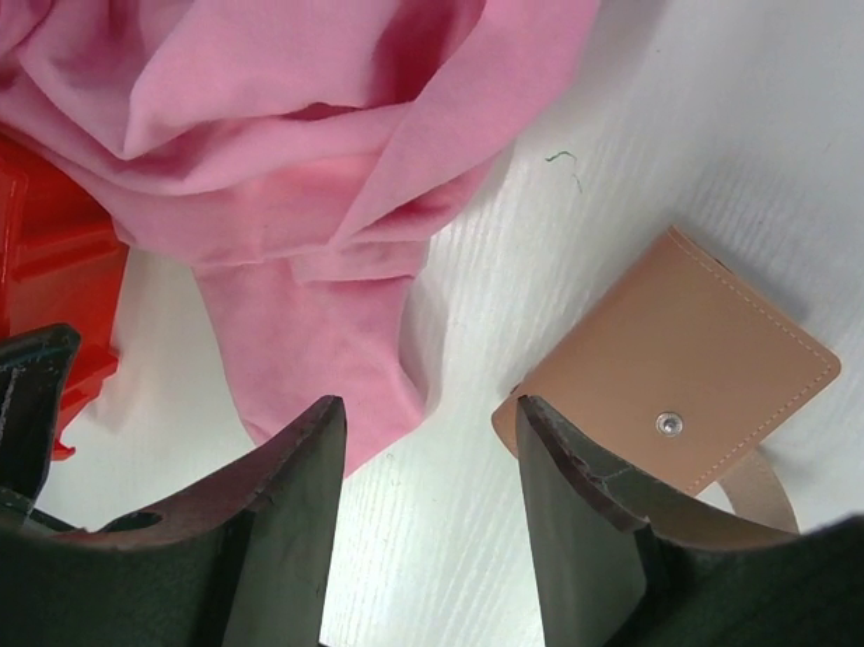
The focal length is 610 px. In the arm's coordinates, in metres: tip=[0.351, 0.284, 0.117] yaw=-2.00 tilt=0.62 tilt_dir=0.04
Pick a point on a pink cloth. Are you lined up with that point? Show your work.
Pink cloth: at (279, 132)
Where the gripper would land if lowered vertically: (512, 295)
Error right in the picture ≈ -0.065 m
Error up in the picture ≈ 0.064 m
Picture right, in the arm's axes = (cos(yaw), sin(yaw)) = (cos(-2.00), sin(-2.00)) = (-0.416, -0.909)
Picture up, in the arm's axes = (-sin(yaw), cos(yaw)) = (0.909, -0.416)
Move = error right · picture right + error up · picture up = -0.065 · (-0.416, -0.909) + 0.064 · (0.909, -0.416) = (0.085, 0.032) m
Goal = tip + move = (0.351, 0.284) + (0.085, 0.032) = (0.436, 0.316) m
Length of the move = √(0.085² + 0.032²) = 0.091 m
Lined up (within 0.02 m)? 0.091 ≥ 0.02, so no
